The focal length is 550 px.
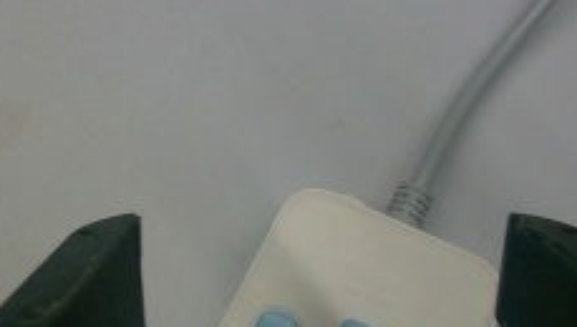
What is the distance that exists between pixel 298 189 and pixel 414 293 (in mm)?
61

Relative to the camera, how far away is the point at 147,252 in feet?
0.62

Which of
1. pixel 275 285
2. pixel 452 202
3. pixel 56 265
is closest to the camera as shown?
pixel 56 265

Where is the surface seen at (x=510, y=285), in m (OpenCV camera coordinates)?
(0.039, 0.022, 0.096)

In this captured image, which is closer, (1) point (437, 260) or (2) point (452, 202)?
(1) point (437, 260)

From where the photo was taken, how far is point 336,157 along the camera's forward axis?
0.658ft

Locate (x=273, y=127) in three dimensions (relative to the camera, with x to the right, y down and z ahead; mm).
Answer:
(-6, -13, 207)

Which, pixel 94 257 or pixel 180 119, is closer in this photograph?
pixel 94 257

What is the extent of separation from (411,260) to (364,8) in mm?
113

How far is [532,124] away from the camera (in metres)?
0.20

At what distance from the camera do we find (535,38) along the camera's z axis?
216mm

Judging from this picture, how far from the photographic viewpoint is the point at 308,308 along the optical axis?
15.2cm

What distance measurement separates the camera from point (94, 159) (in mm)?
205

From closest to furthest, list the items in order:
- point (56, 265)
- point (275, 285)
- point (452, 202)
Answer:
1. point (56, 265)
2. point (275, 285)
3. point (452, 202)

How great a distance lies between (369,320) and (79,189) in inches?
4.59

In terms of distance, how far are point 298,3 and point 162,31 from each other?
0.06 m

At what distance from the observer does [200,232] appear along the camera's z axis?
19.1 cm

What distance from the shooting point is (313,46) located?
22.0 centimetres

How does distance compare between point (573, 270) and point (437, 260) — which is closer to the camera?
point (573, 270)

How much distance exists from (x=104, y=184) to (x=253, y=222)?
0.06m

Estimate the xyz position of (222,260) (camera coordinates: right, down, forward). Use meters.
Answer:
(-0.023, 0.034, 0.187)

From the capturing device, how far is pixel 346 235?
0.16 m

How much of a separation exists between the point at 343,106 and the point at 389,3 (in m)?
0.05
